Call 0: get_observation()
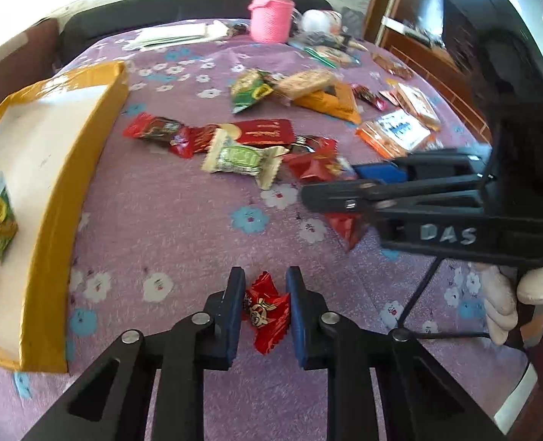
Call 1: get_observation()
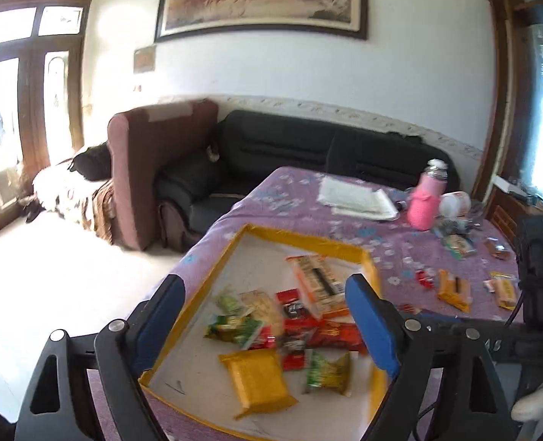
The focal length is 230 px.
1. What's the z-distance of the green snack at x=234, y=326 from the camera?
About 24.0 cm from the camera.
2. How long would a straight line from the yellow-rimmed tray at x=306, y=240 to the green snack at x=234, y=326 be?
~20.6 cm
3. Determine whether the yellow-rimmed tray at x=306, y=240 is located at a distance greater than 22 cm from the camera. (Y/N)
Y.
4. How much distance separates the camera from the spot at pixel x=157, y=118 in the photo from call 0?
Maybe 17.1 cm.
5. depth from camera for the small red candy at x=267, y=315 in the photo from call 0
Somewhere near 10.7 cm.
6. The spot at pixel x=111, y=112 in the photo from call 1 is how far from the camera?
Depth: 205.7 cm.
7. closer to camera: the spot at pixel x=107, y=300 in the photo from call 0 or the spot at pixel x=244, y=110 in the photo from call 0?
The spot at pixel x=107, y=300 in the photo from call 0, it seems.
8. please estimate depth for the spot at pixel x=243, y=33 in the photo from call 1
Looks like 143.5 cm.
